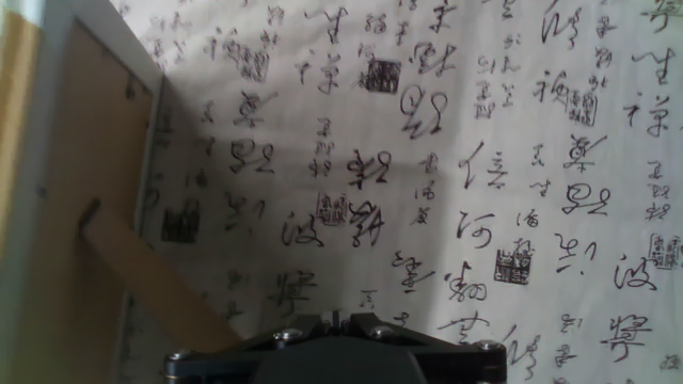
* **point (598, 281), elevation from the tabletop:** 0.000 m.
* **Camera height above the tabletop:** 0.414 m.
